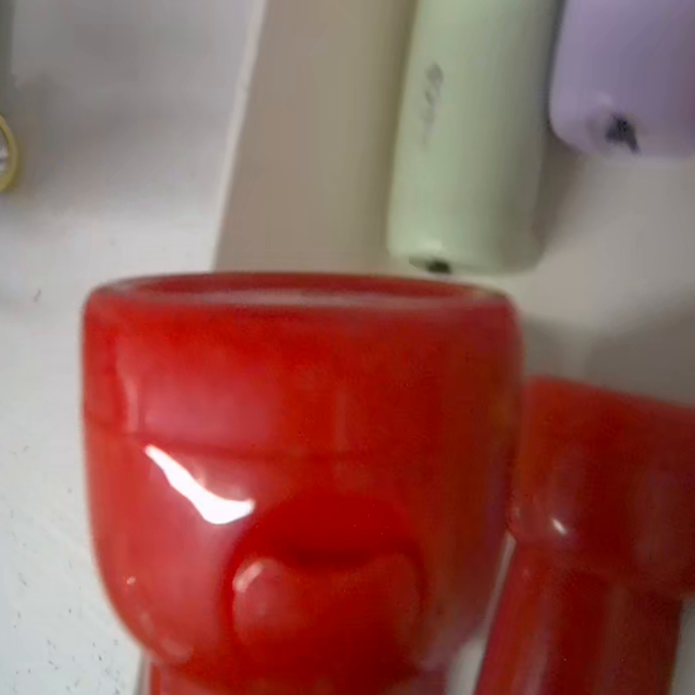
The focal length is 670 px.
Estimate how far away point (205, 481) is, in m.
0.061
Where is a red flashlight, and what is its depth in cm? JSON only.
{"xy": [305, 515], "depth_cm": 6.0}
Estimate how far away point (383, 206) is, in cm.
19.1
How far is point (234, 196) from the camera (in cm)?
15.1
